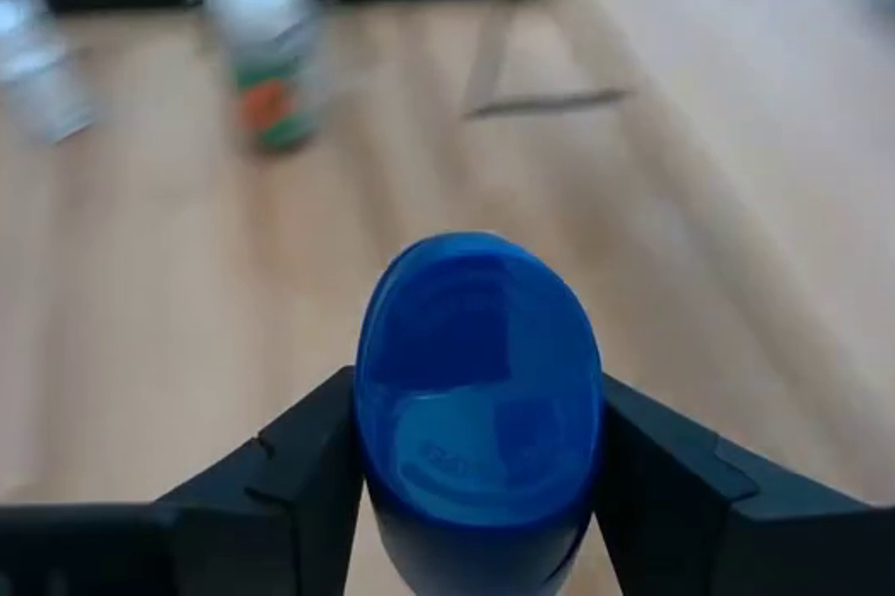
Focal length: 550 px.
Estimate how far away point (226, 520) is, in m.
0.05
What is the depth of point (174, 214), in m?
0.38
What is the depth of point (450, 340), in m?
0.09
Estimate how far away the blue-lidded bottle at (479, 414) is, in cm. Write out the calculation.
Actual span ≈ 3.8 cm
Opposite edges: (355, 414), (600, 414)
Span in pixels = 600 − 355 = 245 px
Distance = focal length × actual span ÷ span in pixels = 550 × 3.8 ÷ 245 = 8.5 cm
